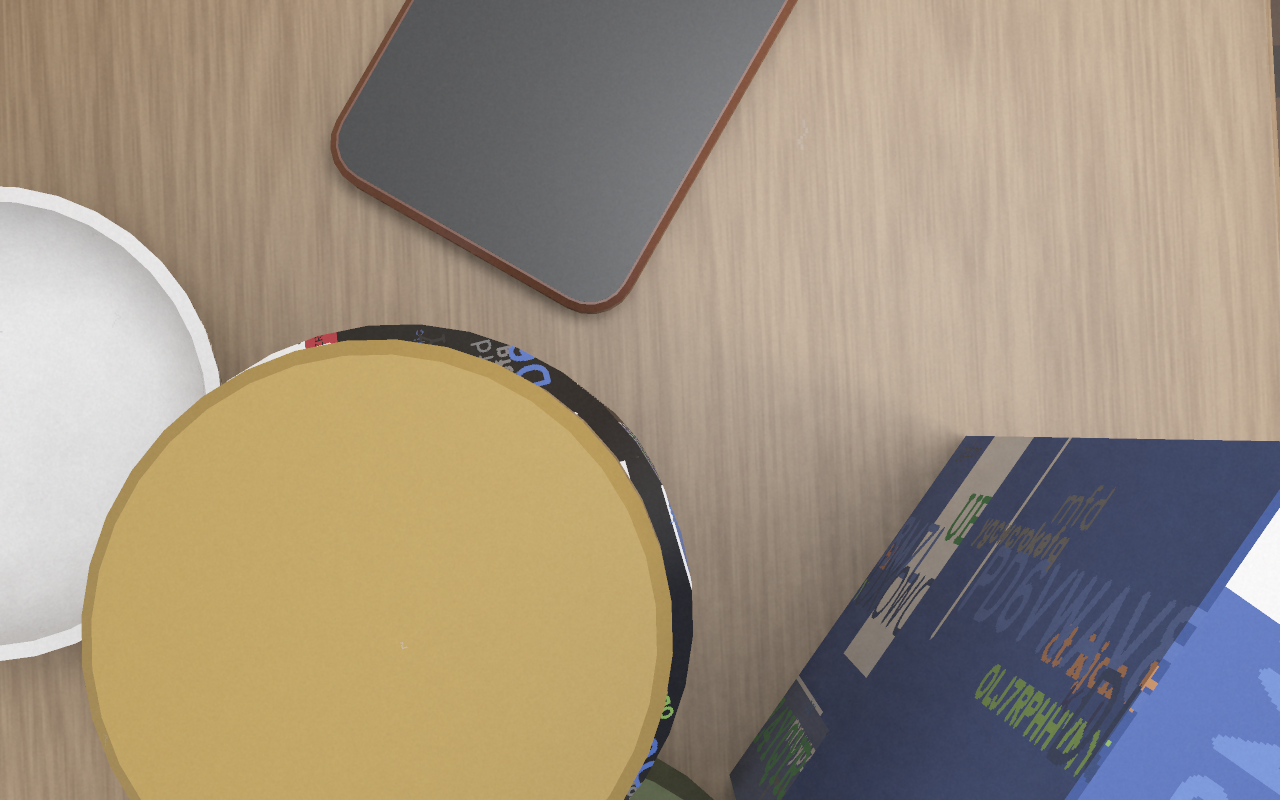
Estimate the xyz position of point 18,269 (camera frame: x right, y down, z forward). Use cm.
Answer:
(-13.1, -2.8, 30.9)

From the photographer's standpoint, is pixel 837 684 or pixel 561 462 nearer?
pixel 561 462

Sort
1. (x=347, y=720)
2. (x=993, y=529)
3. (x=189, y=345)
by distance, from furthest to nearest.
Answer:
(x=189, y=345)
(x=993, y=529)
(x=347, y=720)

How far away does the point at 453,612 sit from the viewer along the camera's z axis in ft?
0.595

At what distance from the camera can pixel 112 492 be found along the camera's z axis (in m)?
0.314

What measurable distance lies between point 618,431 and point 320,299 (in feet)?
0.451

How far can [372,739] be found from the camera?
181mm

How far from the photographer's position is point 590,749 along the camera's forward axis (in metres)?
0.181

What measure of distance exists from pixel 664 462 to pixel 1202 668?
17.4 cm

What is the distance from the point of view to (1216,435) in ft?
1.044

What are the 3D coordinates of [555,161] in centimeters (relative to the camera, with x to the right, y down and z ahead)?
(-1.8, -5.1, 31.1)

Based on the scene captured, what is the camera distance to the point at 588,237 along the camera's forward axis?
31.1 centimetres

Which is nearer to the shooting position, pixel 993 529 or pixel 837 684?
pixel 993 529

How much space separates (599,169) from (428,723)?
158 mm

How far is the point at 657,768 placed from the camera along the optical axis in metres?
0.307

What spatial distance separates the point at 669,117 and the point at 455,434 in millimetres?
147

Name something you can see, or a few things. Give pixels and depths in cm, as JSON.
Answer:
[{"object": "jar", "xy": [389, 585], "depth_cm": 18.2}]

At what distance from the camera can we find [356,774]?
181mm
